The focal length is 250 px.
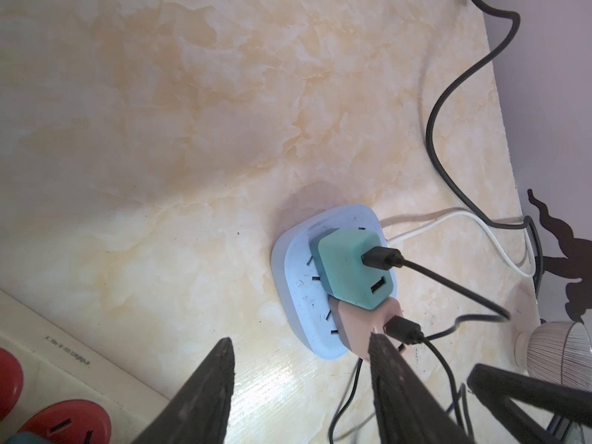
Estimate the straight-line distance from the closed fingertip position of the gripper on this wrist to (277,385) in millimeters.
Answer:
129

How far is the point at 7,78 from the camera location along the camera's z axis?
0.132 metres

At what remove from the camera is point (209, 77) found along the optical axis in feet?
0.592

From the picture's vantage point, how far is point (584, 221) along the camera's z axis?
1.302 ft

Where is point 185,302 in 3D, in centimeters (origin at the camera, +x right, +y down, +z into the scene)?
(-7.6, 5.1, 17.1)

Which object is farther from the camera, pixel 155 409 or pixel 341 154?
pixel 341 154

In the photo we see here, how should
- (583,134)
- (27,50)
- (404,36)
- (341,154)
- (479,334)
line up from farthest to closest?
(583,134), (479,334), (404,36), (341,154), (27,50)

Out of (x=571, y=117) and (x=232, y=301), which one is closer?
(x=232, y=301)

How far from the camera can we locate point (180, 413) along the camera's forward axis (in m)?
0.063

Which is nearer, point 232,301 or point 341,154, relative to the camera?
point 232,301

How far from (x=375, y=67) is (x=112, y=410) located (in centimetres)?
32.8

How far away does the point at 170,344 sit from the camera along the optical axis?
16.7 cm

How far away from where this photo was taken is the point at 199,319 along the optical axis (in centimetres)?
17.5

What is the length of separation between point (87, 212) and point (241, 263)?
0.099 metres

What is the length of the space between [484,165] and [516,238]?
5.14 inches

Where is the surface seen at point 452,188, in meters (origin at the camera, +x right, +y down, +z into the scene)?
(0.193, -0.039, 0.303)

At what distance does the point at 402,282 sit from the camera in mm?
269

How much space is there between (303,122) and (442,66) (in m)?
0.233

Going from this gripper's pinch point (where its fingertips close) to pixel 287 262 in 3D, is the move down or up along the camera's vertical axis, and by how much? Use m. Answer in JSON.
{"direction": "up", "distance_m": 0.021}

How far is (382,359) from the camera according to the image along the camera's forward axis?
8.3cm

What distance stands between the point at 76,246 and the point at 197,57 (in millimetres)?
141

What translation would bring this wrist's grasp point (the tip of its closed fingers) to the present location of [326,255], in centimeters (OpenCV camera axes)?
(1.9, -2.7, 7.1)

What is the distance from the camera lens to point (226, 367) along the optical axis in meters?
0.088

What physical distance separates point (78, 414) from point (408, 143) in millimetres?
328

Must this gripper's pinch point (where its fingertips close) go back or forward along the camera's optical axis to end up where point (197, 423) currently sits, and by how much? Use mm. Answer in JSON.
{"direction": "back", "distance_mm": 31}

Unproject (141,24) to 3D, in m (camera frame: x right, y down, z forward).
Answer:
(-0.102, -0.122, 0.161)

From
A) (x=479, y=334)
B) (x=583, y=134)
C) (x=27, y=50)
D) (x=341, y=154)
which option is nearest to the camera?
(x=27, y=50)
